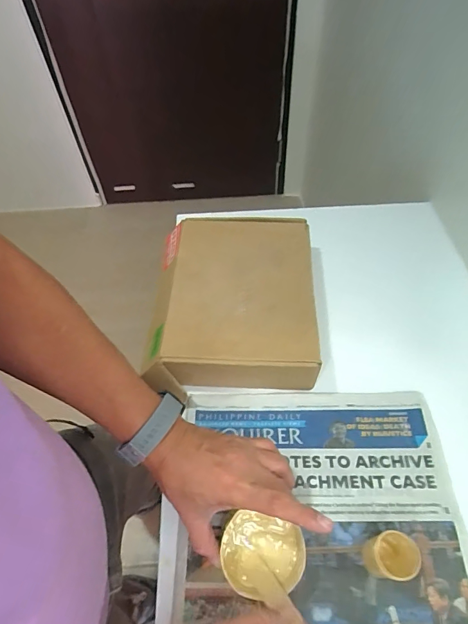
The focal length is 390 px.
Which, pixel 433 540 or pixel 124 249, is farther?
pixel 124 249

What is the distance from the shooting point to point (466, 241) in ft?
2.773

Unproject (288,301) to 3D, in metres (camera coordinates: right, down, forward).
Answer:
(0.073, -0.014, 0.525)

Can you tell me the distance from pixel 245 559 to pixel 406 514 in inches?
7.31

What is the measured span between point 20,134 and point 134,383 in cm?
167.5

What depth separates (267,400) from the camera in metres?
0.519

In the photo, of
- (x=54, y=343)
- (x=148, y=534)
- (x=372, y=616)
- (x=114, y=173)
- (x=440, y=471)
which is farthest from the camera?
(x=114, y=173)

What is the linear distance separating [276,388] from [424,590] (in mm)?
260

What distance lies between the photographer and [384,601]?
0.390 meters

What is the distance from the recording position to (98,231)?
1.870 meters

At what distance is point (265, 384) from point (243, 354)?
6.8cm

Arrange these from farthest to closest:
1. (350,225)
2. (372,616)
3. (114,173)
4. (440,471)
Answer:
(114,173) > (350,225) > (440,471) > (372,616)

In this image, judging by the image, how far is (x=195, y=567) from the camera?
41.6cm

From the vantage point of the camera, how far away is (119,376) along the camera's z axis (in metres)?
0.377

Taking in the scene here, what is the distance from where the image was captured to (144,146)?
1744 mm

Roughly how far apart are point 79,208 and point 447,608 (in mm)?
1940

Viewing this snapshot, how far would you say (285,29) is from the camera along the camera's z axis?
42.15 inches

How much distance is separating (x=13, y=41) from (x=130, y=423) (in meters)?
1.620

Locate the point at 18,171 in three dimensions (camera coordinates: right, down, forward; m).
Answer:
(-0.937, -0.612, 1.697)

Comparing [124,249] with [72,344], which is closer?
[72,344]

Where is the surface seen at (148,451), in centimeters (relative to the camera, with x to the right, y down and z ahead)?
(-8.1, 13.3, 37.1)

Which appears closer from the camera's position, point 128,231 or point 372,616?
point 372,616

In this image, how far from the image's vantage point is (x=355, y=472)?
46.3 cm
